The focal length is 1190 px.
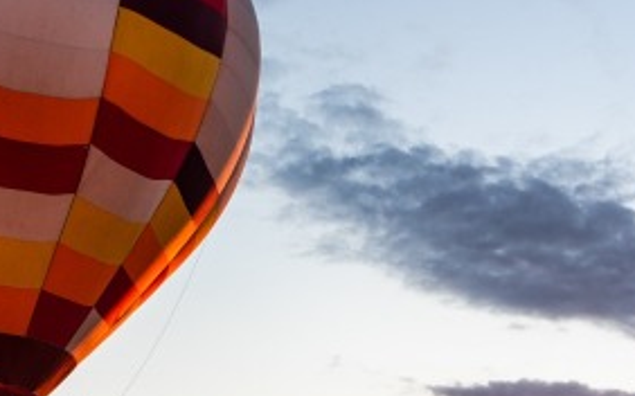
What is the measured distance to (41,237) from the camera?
60.7ft

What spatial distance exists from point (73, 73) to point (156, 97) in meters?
1.48

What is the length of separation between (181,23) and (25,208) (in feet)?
13.2

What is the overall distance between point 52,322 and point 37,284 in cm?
72

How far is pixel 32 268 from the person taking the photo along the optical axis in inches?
729

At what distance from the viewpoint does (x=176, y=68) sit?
64.0 ft

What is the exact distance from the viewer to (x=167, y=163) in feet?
64.4

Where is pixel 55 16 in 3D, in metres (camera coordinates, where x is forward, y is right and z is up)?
(18.32, -4.00, 2.75)

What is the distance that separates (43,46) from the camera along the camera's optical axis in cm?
1817

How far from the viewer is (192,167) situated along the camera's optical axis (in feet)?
66.9

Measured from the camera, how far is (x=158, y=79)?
19.2 meters

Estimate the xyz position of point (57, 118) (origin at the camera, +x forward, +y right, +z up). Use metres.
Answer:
(18.26, -3.97, 1.21)

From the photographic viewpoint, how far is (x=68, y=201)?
18.6 m

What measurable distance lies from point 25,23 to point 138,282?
4833mm

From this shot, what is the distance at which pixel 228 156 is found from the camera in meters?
21.6

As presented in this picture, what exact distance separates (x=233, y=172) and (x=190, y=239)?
166 cm

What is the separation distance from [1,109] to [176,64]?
3.02 m

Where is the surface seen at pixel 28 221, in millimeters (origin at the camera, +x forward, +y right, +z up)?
(18351, -4465, -367)
